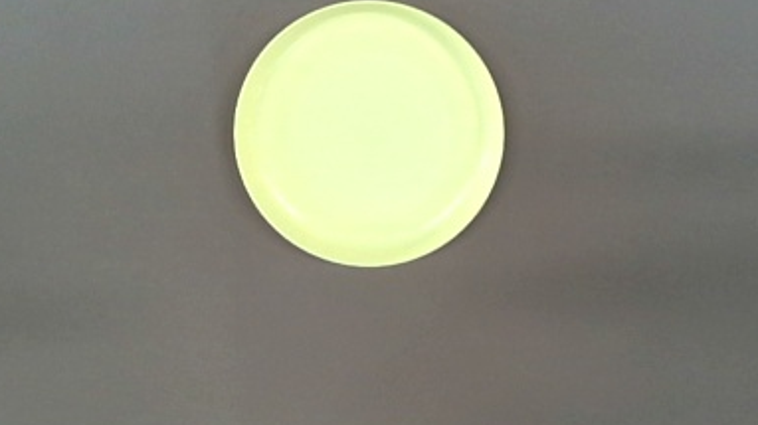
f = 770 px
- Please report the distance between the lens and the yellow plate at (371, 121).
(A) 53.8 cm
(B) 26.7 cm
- A
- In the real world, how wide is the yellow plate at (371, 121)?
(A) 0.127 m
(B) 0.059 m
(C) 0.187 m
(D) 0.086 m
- C
